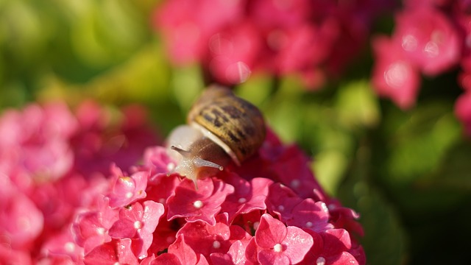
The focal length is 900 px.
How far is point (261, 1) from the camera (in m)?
0.42
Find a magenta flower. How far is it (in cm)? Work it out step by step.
Location: (212, 235)
Opposite edges: (177, 235), (249, 235)
Size in pixels = 249 − 177 = 72 px
Real size ≈ 2.2 cm
Depth = focal length × real size ÷ size in pixels = 900 × 2.2 ÷ 72 = 27.5 cm
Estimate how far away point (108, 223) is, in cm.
28.7
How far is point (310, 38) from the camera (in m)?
0.42
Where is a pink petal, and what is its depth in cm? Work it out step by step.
Location: (310, 216)
Opposite edges: (292, 213), (328, 218)
Size in pixels = √((328 − 292)² + (218 − 213)²) = 36 px
Real size ≈ 1.2 cm
Depth = focal length × real size ÷ size in pixels = 900 × 1.2 ÷ 36 = 30.0 cm
